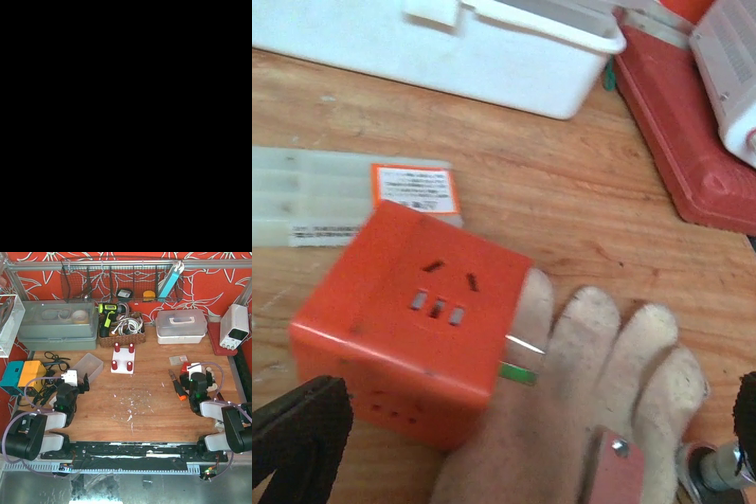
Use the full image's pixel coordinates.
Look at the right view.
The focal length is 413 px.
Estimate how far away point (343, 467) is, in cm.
14.3
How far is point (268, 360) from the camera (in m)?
0.15
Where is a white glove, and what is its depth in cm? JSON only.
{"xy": [605, 383], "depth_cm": 19.0}
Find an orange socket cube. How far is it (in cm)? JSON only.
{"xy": [406, 330], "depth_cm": 11.9}
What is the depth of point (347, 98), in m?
0.26
